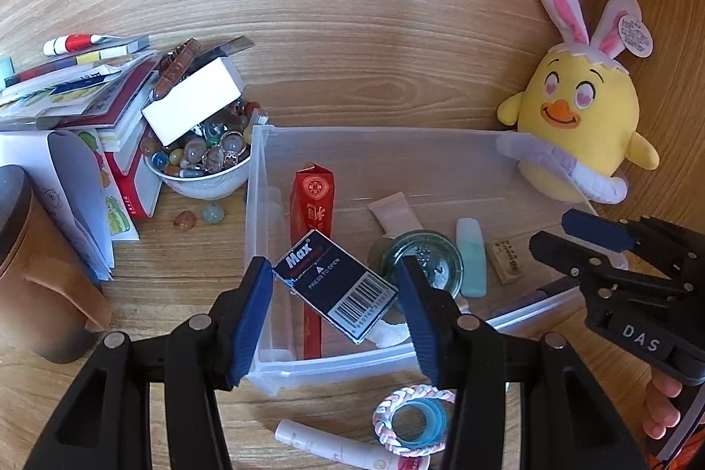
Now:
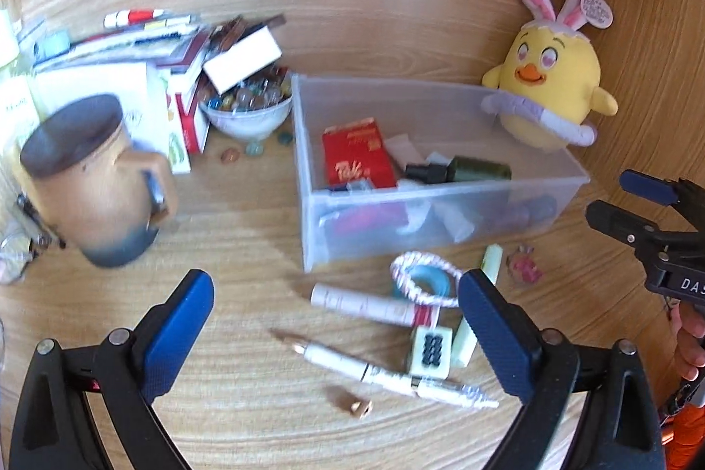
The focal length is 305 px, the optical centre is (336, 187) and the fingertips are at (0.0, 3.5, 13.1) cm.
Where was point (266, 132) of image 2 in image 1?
[225, 195]
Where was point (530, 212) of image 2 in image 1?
[547, 296]
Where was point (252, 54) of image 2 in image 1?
[201, 96]
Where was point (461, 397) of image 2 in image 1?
out of view
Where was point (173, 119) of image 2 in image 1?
[109, 183]
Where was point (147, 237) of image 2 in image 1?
[88, 337]
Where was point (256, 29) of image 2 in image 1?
[209, 59]
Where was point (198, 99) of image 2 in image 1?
[141, 151]
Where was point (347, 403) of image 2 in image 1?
out of view
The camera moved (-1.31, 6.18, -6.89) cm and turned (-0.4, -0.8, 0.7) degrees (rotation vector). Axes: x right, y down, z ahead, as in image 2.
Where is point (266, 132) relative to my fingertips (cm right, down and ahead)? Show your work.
Same point in image 1: (225, 195)
Lens distortion: small
With the camera's turn undone = (225, 195) rotated by (0.4, 0.8, -0.7) degrees = (230, 194)
Parallax in y = 194 - 132 = 62 px
Pixels from centre = 194 - 187 = 7 px
Depth = (focal length * move down - pixels from centre * move ahead) / parallax = (305 * 6.18 - 7 * (-6.89)) / 62 = (1884.9 - (-48.23)) / 62 = 1933.13 / 62 = 31.2 cm
Right of the camera: about -7.3 cm
Down from the camera: about -5.8 cm
From the fingertips = (right, down, depth) - fingertips = (-7.3, -5.8, 31.2) - (0.0, 3.5, 13.1) = (-7.3, -9.3, 18.1) cm
If I closed now, would that point be between the fingertips? no
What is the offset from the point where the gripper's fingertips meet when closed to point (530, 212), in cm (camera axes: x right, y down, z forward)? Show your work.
Same point in image 1: (547, 296)
Lens distortion: too large to triangulate
Depth by eye: about 22.7 cm
Right of the camera: about 17.0 cm
Down from the camera: about 2.2 cm
From the fingertips = (right, down, depth) - fingertips = (17.0, 2.2, 22.7) - (0.0, 3.5, 13.1) = (17.0, -1.3, 9.6) cm
If I closed now, would that point be between the fingertips? no
